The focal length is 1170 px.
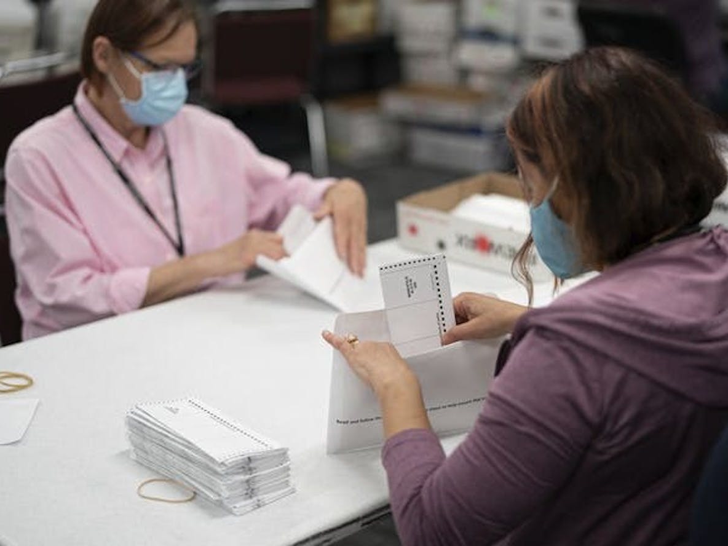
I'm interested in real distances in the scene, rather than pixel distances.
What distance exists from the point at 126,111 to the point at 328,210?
423mm

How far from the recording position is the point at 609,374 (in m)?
1.17

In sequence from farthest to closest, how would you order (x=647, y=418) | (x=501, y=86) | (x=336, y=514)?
1. (x=501, y=86)
2. (x=336, y=514)
3. (x=647, y=418)

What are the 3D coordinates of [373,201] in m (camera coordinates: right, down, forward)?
(0.04, -0.30, 4.94)

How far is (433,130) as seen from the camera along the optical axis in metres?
5.47

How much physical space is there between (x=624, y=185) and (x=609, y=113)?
76 millimetres

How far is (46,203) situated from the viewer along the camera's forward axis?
2117 millimetres

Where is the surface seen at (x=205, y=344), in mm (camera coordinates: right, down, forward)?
(-261, 117, 1931)

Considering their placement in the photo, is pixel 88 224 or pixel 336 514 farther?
pixel 88 224

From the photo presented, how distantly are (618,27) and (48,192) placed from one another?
2197mm

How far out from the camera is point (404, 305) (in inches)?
63.4

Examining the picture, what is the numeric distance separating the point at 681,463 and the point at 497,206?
3.98 feet

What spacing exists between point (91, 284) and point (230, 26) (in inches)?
101

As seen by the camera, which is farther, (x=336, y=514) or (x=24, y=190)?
(x=24, y=190)

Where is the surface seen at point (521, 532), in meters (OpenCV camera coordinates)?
(0.18, 0.29, 1.31)

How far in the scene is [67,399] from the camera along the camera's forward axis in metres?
1.73

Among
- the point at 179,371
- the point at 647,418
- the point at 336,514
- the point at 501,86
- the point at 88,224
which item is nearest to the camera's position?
the point at 647,418

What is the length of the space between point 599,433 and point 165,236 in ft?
4.19

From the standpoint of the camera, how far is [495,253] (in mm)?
2251

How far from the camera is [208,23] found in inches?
188

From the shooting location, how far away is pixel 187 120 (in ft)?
7.82

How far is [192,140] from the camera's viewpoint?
93.0 inches

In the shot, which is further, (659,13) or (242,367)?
(659,13)
